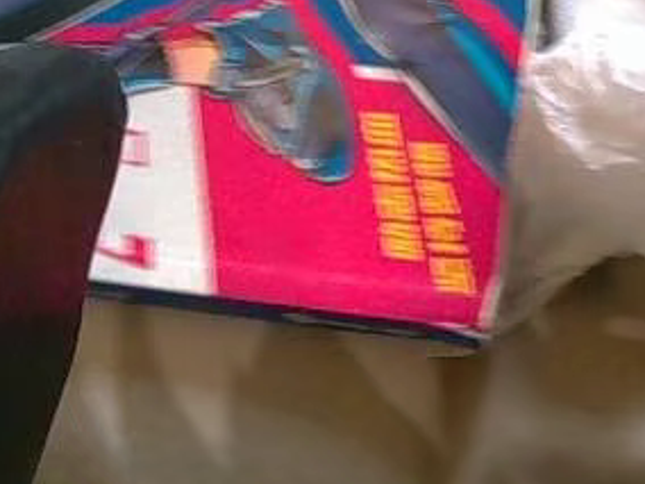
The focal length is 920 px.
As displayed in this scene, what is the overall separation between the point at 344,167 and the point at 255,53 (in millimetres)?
31

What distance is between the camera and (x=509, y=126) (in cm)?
16.3

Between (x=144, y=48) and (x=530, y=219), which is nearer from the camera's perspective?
(x=530, y=219)

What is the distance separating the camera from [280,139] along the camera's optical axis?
175 millimetres

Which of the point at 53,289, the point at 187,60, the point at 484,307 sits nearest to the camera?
the point at 53,289

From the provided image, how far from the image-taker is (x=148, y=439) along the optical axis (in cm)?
18.8

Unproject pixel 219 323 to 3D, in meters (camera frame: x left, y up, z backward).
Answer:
(0.019, -0.016, -0.182)

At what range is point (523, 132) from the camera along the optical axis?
15.3 cm

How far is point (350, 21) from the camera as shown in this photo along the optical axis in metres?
0.177

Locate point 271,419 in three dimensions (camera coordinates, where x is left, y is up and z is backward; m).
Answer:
(0.009, -0.034, -0.181)

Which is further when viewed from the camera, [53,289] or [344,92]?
[344,92]

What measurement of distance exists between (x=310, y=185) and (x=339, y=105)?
0.016 meters

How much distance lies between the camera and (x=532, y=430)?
0.163 metres

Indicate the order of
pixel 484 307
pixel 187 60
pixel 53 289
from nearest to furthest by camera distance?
pixel 53 289, pixel 484 307, pixel 187 60

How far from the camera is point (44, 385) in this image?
0.283ft

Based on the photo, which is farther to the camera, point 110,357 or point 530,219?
point 110,357

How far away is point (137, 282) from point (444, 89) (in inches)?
2.65

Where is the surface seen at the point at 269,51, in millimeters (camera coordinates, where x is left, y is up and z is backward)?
(10, 38, -181)

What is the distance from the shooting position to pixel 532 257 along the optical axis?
0.160 meters

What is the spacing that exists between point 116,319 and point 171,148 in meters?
0.036

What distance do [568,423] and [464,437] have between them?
0.020 m

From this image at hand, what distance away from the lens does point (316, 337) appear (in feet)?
0.581
